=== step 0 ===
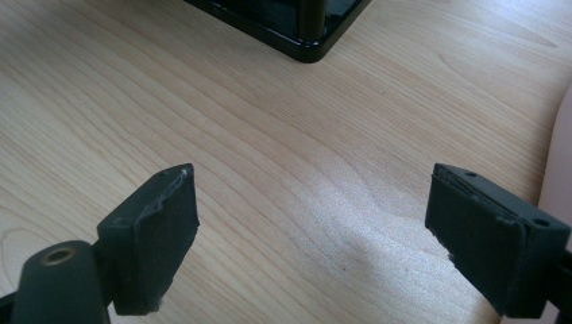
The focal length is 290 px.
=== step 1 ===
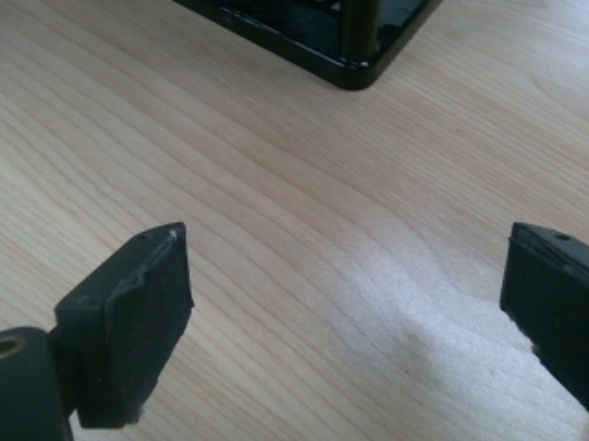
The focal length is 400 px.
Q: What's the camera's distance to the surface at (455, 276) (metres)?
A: 0.148 meters
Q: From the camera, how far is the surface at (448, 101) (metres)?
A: 0.179 meters
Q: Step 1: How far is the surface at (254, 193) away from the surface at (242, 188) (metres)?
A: 0.006 meters
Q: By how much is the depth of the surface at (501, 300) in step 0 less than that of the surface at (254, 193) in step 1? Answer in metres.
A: 0.100 meters
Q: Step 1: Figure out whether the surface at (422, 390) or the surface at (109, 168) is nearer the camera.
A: the surface at (422, 390)
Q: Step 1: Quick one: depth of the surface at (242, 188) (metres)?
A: 0.169 meters
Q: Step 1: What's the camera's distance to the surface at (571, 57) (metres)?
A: 0.185 meters
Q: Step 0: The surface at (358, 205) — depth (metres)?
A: 0.149 meters
